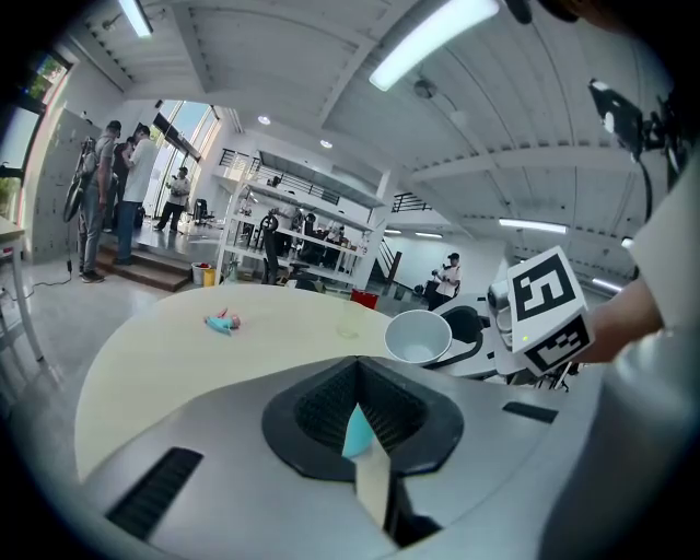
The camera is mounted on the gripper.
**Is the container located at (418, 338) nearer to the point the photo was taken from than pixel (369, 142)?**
yes

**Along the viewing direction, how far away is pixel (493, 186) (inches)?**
82.2 inches

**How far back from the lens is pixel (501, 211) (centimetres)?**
263.1 centimetres

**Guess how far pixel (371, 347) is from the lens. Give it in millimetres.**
501 millimetres

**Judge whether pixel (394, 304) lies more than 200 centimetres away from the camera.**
yes

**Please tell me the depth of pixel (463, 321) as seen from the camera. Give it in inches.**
7.7 inches

